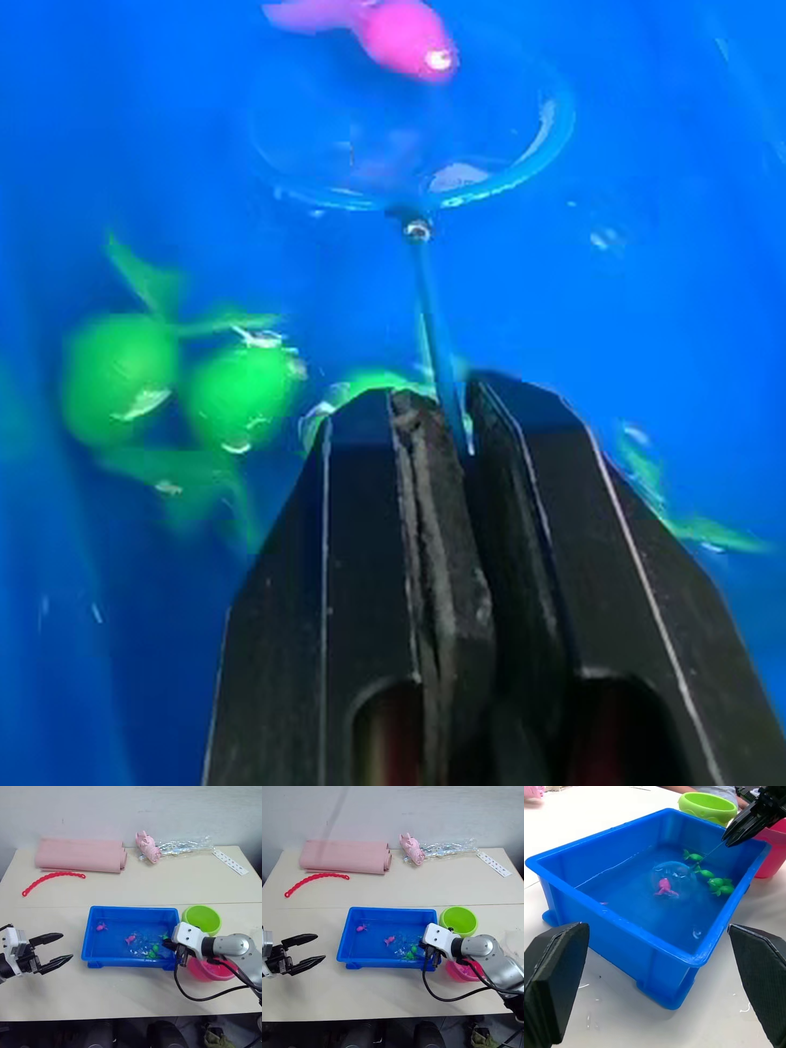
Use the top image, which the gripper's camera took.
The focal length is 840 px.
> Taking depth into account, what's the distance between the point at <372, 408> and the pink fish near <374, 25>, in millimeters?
Just about 117 millimeters.
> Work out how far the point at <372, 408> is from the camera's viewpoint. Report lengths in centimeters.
8.2 centimeters from the camera.
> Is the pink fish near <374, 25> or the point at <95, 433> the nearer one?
The point at <95, 433> sits closer.
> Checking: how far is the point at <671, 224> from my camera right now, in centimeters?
18.6 centimeters or so.
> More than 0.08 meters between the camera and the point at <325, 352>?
yes
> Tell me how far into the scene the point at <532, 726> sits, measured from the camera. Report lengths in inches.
Looks like 2.5 inches.
